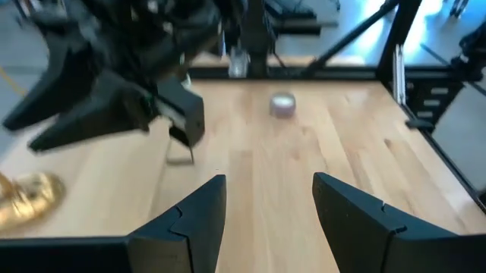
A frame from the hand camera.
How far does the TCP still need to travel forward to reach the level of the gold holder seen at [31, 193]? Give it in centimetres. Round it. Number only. 11
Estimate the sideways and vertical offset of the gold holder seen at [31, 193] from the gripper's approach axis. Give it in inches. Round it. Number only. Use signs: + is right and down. [-9, 3]
